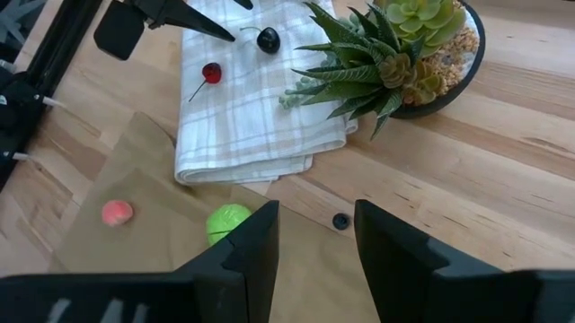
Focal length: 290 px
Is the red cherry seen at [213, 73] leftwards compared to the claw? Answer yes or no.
yes
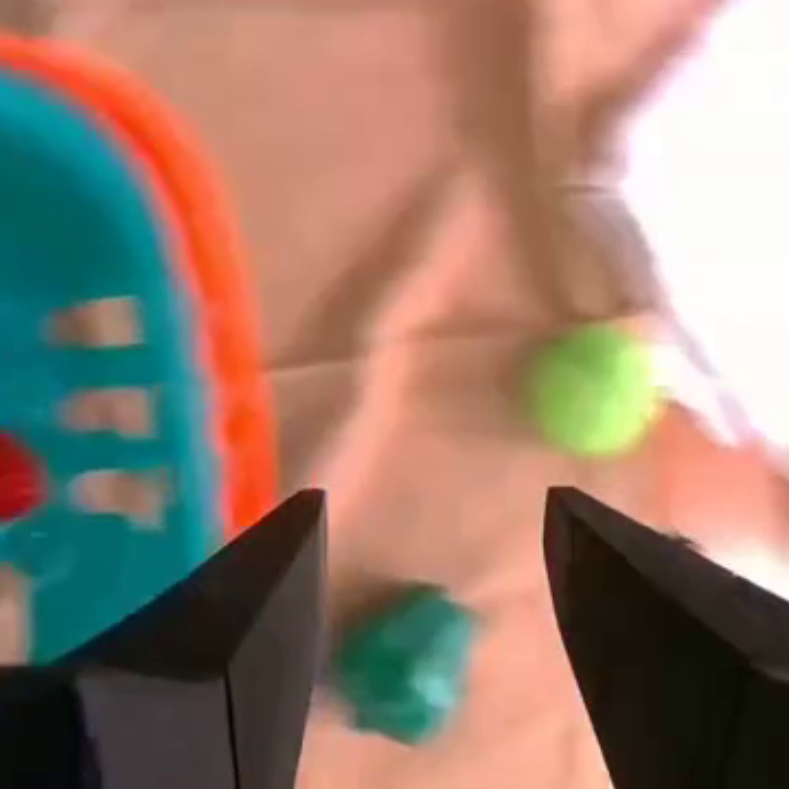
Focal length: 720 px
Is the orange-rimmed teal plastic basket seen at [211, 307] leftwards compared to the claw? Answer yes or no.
yes
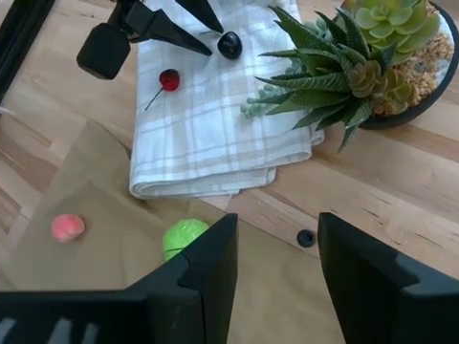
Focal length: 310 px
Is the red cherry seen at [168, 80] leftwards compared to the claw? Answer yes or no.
yes
